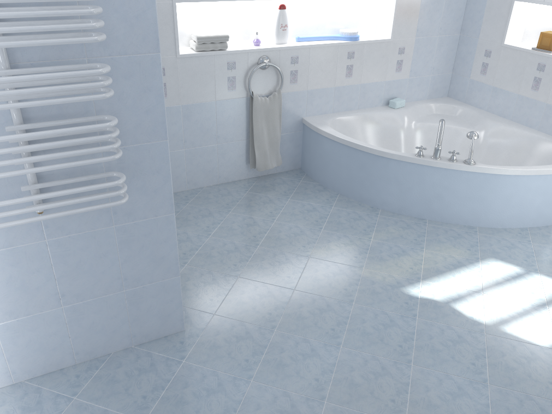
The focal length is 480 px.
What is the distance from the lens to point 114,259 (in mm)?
2035

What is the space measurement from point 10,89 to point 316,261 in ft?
6.23

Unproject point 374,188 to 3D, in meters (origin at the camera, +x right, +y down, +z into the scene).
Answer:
(0.71, -0.14, 3.47)

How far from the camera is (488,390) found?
2125 mm

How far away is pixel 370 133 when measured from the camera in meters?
4.06

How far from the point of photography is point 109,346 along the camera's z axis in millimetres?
2225

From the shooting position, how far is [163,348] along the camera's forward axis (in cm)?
229

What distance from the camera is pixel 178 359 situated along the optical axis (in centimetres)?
223

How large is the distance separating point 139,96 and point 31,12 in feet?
1.51

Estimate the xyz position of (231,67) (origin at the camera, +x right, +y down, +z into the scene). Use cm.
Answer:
(-31, -98, 341)

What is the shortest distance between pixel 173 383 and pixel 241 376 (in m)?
0.30

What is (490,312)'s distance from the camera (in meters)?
2.57

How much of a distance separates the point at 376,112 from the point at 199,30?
1597 mm

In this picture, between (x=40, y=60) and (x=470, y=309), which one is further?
(x=470, y=309)

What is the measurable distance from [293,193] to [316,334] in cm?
150

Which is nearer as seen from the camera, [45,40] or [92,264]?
[45,40]

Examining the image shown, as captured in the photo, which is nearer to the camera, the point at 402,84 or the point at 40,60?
the point at 40,60

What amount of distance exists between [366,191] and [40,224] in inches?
90.7

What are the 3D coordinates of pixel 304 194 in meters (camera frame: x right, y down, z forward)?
(0.22, -0.10, 3.69)

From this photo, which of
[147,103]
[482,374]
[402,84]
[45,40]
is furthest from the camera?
[402,84]

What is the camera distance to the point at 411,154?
3.27 metres

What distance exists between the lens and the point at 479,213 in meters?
3.29

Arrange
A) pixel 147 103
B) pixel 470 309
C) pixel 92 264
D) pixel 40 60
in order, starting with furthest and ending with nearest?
pixel 470 309, pixel 92 264, pixel 147 103, pixel 40 60
